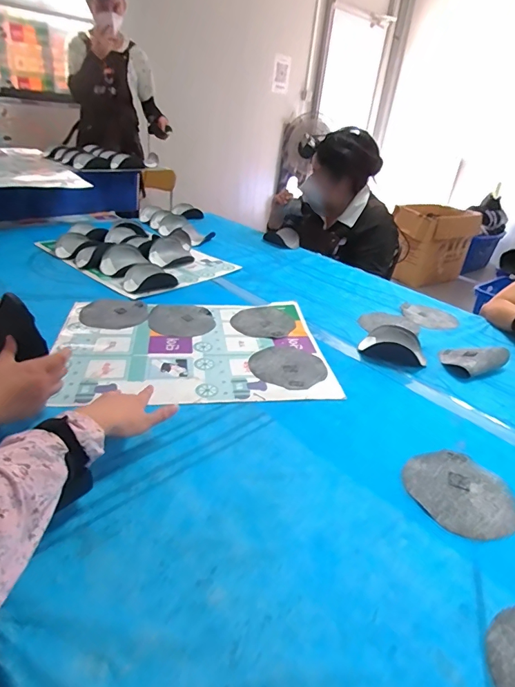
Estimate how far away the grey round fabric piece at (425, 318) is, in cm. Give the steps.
Edge pixels: (401, 313), (458, 323)
Real size ~ 15.2 cm
Apparent size = sqrt((458 - 401)**2 + (323 - 313)**2) = 58 px
Focal length ~ 420 px
Depth = focal length * real size / apparent size = 420 * 15.2 / 58 = 110.1 cm
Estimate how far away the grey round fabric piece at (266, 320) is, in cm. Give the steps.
Edge pixels: (230, 319), (295, 326)
Real size ~ 15.3 cm
Apparent size = sqrt((295 - 230)**2 + (326 - 319)**2) = 65 px
Depth = focal length * real size / apparent size = 420 * 15.3 / 65 = 98.9 cm
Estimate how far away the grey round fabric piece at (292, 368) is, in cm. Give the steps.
Edge pixels: (250, 356), (324, 379)
Real size ~ 15.0 cm
Apparent size = sqrt((324 - 250)**2 + (379 - 356)**2) = 77 px
Depth = focal length * real size / apparent size = 420 * 15.0 / 77 = 81.8 cm
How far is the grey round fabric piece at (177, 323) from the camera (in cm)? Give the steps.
Edge pixels: (147, 320), (215, 322)
Real size ~ 15.1 cm
Apparent size = sqrt((215 - 147)**2 + (322 - 320)**2) = 68 px
Depth = focal length * real size / apparent size = 420 * 15.1 / 68 = 93.3 cm
